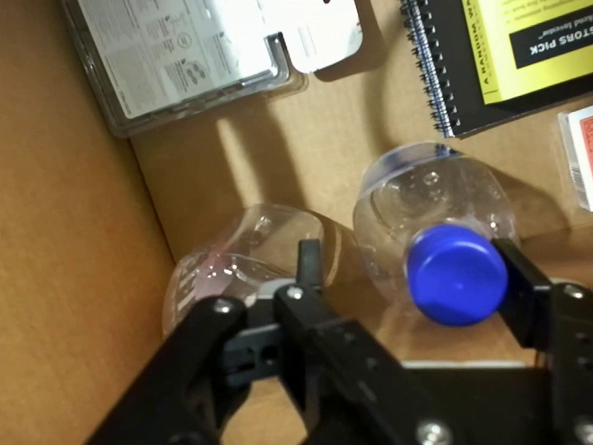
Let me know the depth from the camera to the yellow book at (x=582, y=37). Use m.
0.236 metres.
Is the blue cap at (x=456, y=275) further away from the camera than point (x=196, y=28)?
Nope.
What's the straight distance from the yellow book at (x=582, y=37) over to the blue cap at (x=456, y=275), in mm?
188 millimetres.
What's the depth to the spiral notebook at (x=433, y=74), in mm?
272 millimetres.
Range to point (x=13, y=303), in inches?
8.0 inches.
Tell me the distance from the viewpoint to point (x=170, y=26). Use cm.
28.0 centimetres.
